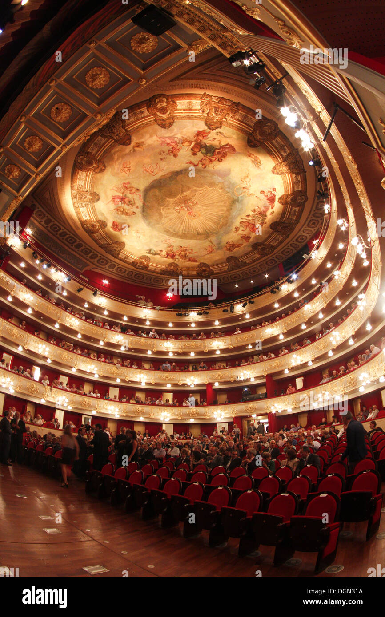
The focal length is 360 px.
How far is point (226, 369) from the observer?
74.9 feet

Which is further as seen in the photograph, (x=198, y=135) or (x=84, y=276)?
(x=84, y=276)

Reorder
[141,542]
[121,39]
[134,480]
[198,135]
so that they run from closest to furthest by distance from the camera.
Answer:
1. [141,542]
2. [134,480]
3. [121,39]
4. [198,135]

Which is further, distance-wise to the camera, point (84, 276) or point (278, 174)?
point (84, 276)

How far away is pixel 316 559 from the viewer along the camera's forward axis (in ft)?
11.4

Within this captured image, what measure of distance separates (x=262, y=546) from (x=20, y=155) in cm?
1388

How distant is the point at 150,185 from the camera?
18.2 metres

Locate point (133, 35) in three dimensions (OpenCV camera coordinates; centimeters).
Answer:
(-180, -827, 1077)

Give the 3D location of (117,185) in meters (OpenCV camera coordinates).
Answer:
(-3.78, -6.17, 17.86)

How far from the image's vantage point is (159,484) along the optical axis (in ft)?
20.4

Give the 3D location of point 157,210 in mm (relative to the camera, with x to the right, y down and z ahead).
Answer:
(-1959, -5458, 19719)

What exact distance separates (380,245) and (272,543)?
25.7 feet

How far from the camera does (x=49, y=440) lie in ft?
35.2

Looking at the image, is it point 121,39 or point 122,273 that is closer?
point 121,39

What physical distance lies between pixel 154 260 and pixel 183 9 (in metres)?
14.9

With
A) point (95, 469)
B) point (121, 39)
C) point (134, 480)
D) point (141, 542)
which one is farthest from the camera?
point (121, 39)

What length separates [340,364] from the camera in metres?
17.9

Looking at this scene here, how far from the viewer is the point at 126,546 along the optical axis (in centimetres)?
423

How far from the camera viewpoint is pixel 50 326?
62.9 feet

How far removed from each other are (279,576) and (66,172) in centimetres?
1710

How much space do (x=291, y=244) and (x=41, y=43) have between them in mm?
16442

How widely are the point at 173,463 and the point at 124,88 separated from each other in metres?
12.0
